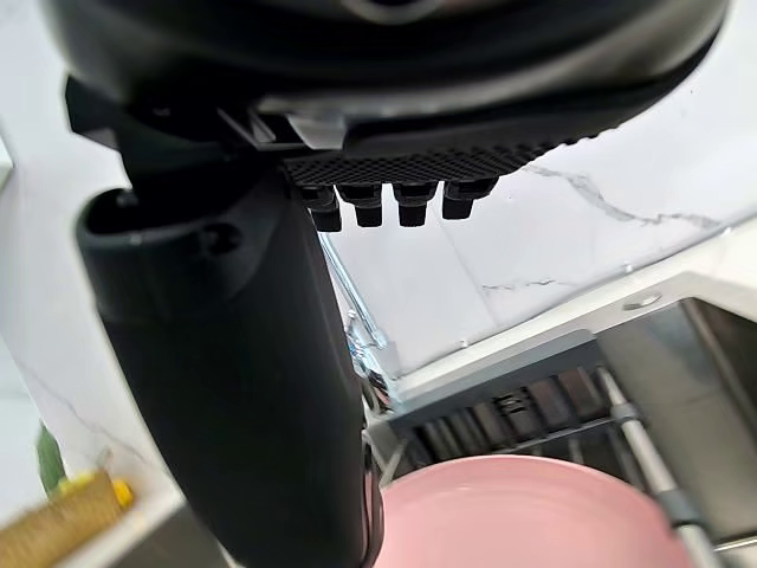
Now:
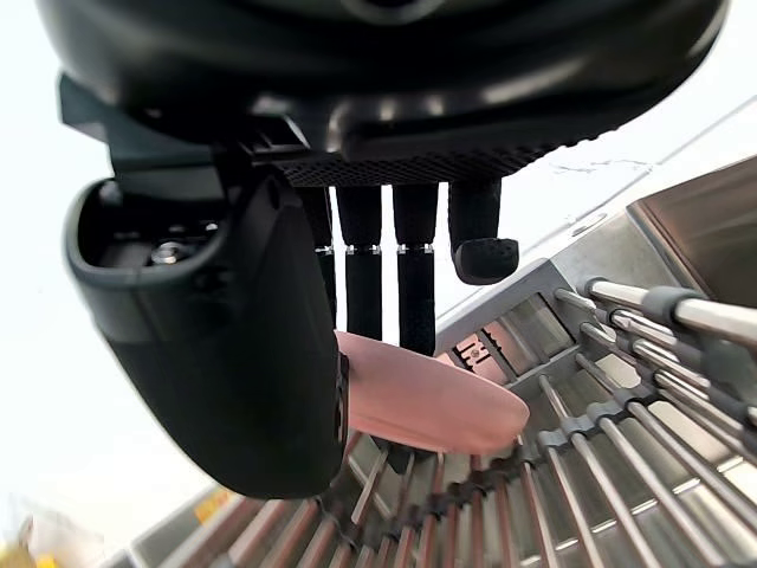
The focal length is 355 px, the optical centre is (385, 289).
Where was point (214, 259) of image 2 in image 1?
on the gripper
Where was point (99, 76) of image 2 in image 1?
on the gripper
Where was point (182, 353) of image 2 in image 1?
on the gripper
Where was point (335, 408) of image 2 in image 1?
on the gripper
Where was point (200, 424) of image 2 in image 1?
on the gripper
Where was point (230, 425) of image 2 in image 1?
on the gripper
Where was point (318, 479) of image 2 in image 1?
on the gripper
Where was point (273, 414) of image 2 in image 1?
on the gripper
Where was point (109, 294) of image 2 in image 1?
on the gripper
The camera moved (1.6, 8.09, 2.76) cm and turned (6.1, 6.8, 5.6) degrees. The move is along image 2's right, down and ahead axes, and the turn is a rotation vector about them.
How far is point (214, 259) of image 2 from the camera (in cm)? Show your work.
Match in image 1: it moves with the camera, so can't triangulate
Estimated depth ≈ 4.7 cm
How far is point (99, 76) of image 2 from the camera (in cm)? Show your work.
Match in image 1: it moves with the camera, so can't triangulate
Estimated depth ≈ 4.5 cm
